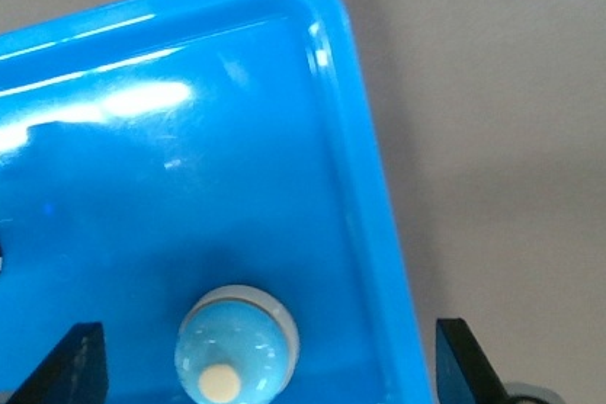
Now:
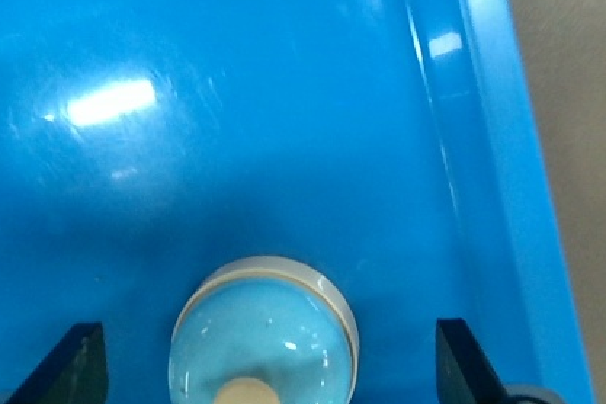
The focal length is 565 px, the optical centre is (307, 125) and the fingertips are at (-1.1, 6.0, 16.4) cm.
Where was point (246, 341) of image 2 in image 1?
[220, 341]
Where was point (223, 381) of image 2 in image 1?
[205, 365]
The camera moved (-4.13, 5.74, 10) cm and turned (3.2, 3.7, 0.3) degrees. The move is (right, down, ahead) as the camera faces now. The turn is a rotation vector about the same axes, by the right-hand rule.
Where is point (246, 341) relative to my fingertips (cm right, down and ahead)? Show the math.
Match in image 1: (220, 341)
Lens distortion: small
With the camera's turn undone = (220, 341) rotated by (-3.2, -3.7, -0.3) degrees = (181, 382)
Shift in x = 181 - 246 = -65 px
Pixels from centre = 181 - 307 = -126 px
Depth = (focal length · move right - pixels from centre · move ahead) / shift = (565 · (-4.13) - (-126) · 10) / (-65) = (-2333.45 - (-1260)) / (-65) = -1073.45 / (-65) = 16.5 cm
Right of the camera = (x - centre x) · depth / focal length = (246 - 307) · 16.5 / 565 = -1.8 cm
Down from the camera = (y - centre y) · depth / focal length = (341 - 125) · 16.5 / 565 = 6.3 cm
From the fingertips = (right, down, depth) - fingertips = (-1.8, 6.3, 16.5) - (-1.1, 6.0, 16.4) = (-0.7, 0.3, 0.1) cm
Would the fingertips close on that exact spot? yes
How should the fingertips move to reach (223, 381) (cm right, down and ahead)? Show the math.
Match in image 1: (205, 365)
Lens distortion: small
With the camera's turn undone = (205, 365) rotated by (-3.2, -3.7, -0.3) degrees = (165, 408)
Shift in x = 165 - 223 = -58 px
Pixels from centre = 165 - 307 = -142 px
Depth = (focal length · move right - pixels from centre · move ahead) / shift = (565 · (-4.13) - (-142) · 10) / (-58) = (-2333.45 - (-1420)) / (-58) = -913.45 / (-58) = 15.7 cm
Right of the camera = (x - centre x) · depth / focal length = (223 - 307) · 15.7 / 565 = -2.3 cm
Down from the camera = (y - centre y) · depth / focal length = (381 - 125) · 15.7 / 565 = 7.1 cm
From the fingertips = (right, down, depth) - fingertips = (-2.3, 7.1, 15.7) - (-1.1, 6.0, 16.4) = (-1.2, 1.1, -0.7) cm
Would the fingertips close on that exact spot? maybe
